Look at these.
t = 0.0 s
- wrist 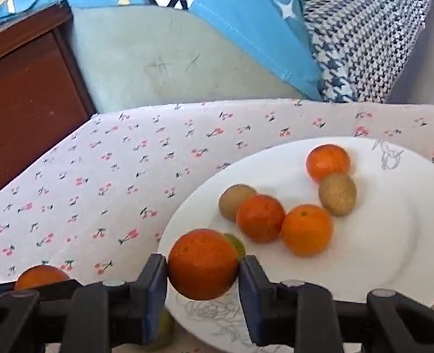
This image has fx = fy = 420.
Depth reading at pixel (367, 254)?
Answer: 239 mm.
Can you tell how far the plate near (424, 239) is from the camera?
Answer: 226 mm.
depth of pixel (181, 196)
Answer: 356 mm.
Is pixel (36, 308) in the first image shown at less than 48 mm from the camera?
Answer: No.
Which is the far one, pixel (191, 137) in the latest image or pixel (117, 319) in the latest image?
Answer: Pixel (191, 137) in the latest image.
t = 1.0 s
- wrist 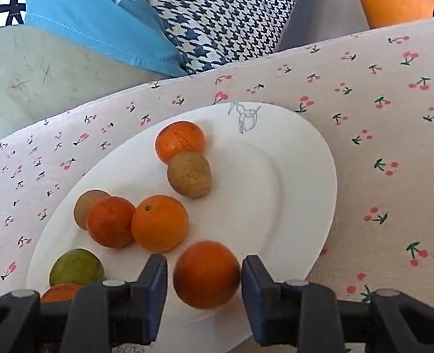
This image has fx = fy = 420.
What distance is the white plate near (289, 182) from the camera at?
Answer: 221 mm.
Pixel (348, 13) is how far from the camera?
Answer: 1076 mm.
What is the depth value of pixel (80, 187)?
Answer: 304 mm.
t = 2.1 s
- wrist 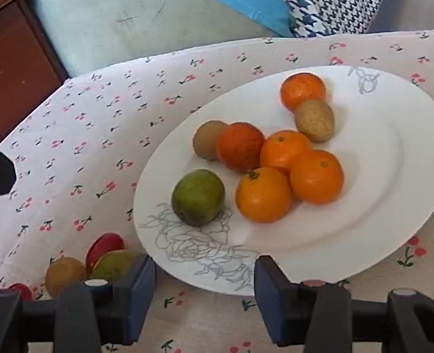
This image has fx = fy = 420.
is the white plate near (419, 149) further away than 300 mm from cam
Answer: No.
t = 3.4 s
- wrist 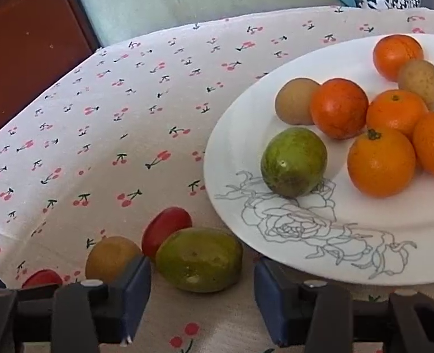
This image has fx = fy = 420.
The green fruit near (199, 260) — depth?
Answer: 164 mm.
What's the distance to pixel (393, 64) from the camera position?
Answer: 227 mm.
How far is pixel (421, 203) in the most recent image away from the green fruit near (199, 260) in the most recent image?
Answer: 98 mm.
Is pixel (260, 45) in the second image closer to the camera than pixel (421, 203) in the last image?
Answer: No.
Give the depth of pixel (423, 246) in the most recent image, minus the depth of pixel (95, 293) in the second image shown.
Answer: 54 mm.
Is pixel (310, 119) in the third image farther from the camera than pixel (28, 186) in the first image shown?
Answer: No.
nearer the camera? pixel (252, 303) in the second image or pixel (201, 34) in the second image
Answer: Pixel (252, 303) in the second image.
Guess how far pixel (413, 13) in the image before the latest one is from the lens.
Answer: 1069 mm.
